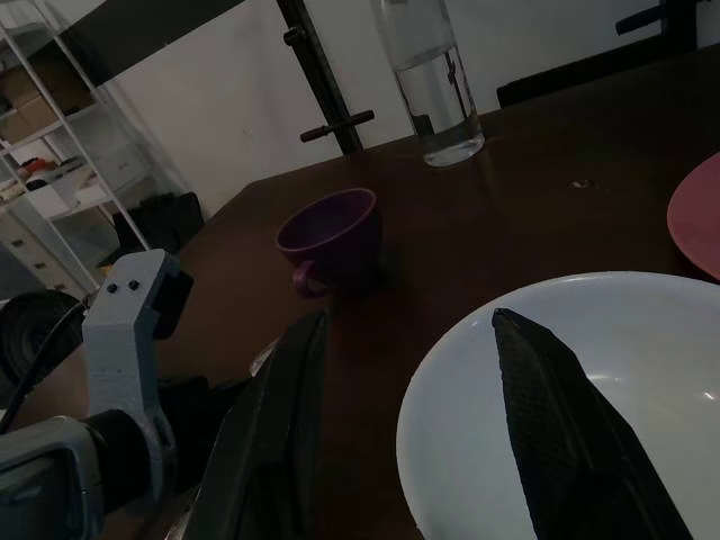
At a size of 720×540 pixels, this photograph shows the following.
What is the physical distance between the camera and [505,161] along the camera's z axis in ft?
1.502

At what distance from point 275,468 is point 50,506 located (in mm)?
165

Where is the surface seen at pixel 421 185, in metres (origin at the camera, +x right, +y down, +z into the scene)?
(0.066, -0.087, 0.498)

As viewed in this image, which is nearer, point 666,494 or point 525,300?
point 666,494

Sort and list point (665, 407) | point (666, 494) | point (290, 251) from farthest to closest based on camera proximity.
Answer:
1. point (290, 251)
2. point (665, 407)
3. point (666, 494)

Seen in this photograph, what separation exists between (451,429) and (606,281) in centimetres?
9.7

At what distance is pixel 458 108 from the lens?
477mm

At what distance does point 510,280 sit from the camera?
306mm

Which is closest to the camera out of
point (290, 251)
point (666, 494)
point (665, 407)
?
point (666, 494)

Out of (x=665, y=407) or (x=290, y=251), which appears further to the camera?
(x=290, y=251)

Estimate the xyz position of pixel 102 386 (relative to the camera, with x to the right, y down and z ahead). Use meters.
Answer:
(-0.123, 0.058, 0.215)

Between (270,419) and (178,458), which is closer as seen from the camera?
(270,419)

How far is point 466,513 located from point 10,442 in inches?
7.12

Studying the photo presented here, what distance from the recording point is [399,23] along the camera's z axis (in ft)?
1.420

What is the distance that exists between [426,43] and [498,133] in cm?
14.5

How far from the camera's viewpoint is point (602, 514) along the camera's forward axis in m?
0.066

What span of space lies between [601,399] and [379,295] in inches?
11.01

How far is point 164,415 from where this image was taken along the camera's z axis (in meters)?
0.221

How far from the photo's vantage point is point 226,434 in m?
0.070

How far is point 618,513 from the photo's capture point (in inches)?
2.49

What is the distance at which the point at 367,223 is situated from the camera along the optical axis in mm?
349

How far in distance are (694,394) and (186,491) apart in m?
0.236

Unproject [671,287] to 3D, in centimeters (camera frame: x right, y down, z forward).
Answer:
(12.8, 1.0, 18.6)
